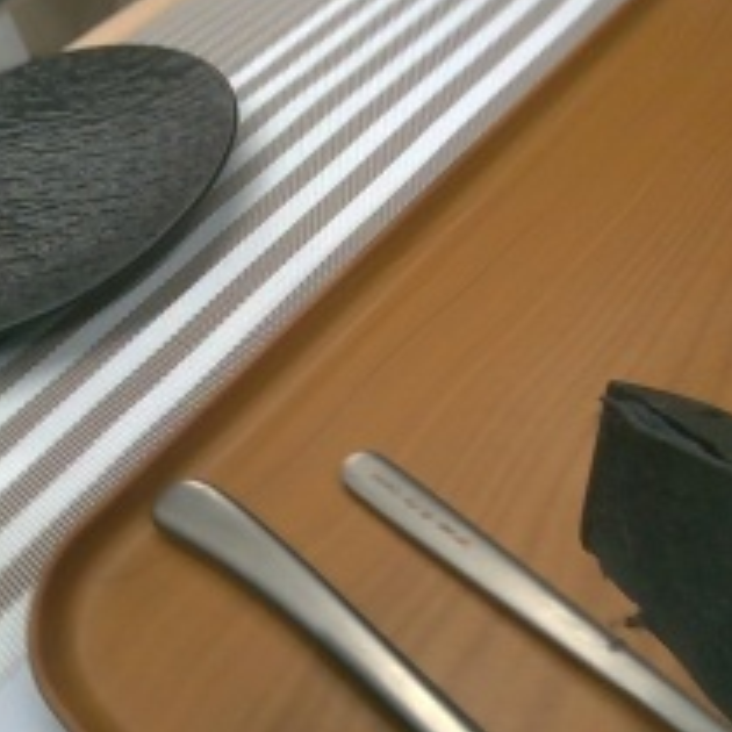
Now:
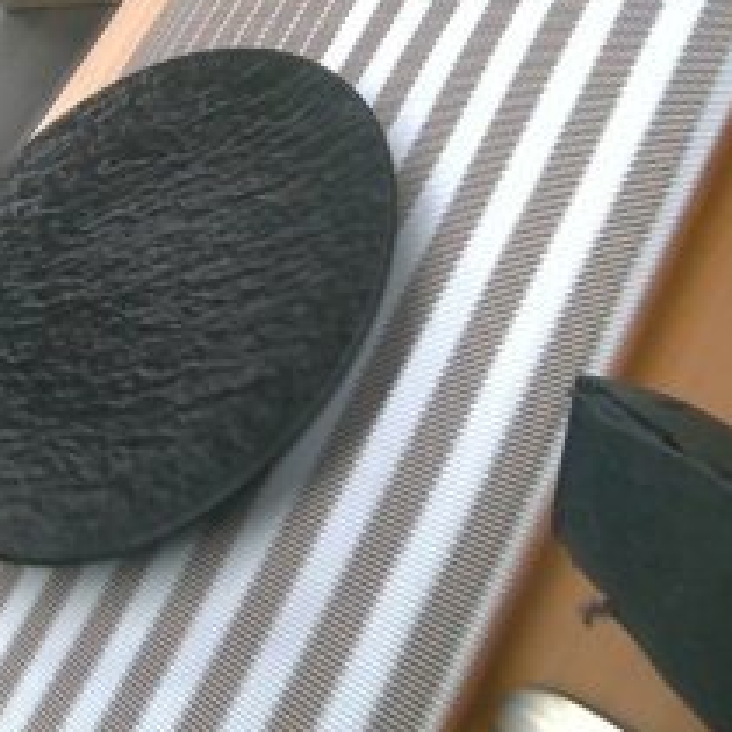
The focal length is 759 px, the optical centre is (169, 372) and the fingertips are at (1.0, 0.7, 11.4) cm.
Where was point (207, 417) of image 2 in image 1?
[34, 282]
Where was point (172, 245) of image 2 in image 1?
[61, 174]
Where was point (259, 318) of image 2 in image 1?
[102, 226]
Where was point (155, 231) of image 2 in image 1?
[51, 162]
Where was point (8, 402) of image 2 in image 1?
out of view
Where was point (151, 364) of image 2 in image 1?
[8, 247]
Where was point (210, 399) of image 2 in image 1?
[42, 273]
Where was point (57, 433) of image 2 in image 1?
out of view
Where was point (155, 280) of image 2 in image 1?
[37, 194]
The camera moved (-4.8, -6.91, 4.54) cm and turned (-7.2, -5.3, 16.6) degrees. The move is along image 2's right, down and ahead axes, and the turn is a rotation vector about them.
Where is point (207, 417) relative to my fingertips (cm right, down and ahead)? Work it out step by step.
Match in image 1: (34, 282)
Lens distortion: small
With the camera's turn undone = (34, 282) rotated by (7.2, 5.3, -16.6) degrees = (69, 219)
Disparity in y = 219 − 417 = -198 px
Pixels from centre = 219 − 372 = -153 px
Depth = (focal length × move down − pixels from centre × move ahead) / disparity = (759 × (-6.91) − (-153) × 4.54) / (-198) = (-5244.69 − (-694.62)) / (-198) = -4550.07 / (-198) = 23.0 cm
Right of the camera = (x − centre x) × depth / focal length = (207 − 169) × 23.0 / 759 = 1.2 cm
Down from the camera = (y − centre y) × depth / focal length = (417 − 372) × 23.0 / 759 = 1.4 cm
From the fingertips = (right, down, depth) − fingertips = (1.2, 1.4, 23.0) − (1.0, 0.7, 11.4) = (0.2, 0.7, 11.6) cm
Between the fingers? no
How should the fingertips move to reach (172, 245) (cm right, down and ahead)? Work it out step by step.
Match in image 1: (61, 174)
Lens distortion: small
With the camera's turn undone = (61, 174) rotated by (7.2, 5.3, -16.6) degrees = (61, 103)
Disparity in y = 103 − 245 = -142 px
Pixels from centre = 103 − 372 = -269 px
Depth = (focal length × move down − pixels from centre × move ahead) / disparity = (759 × (-6.91) − (-269) × 4.54) / (-142) = (-5244.69 − (-1221.26)) / (-142) = -4023.43 / (-142) = 28.3 cm
Right of the camera = (x − centre x) × depth / focal length = (172 − 169) × 28.3 / 759 = 0.1 cm
Down from the camera = (y − centre y) × depth / focal length = (245 − 372) × 28.3 / 759 = -4.7 cm
From the fingertips = (right, down, depth) − fingertips = (0.1, -4.7, 28.3) − (1.0, 0.7, 11.4) = (-0.9, -5.4, 16.9) cm
Between the fingers? no
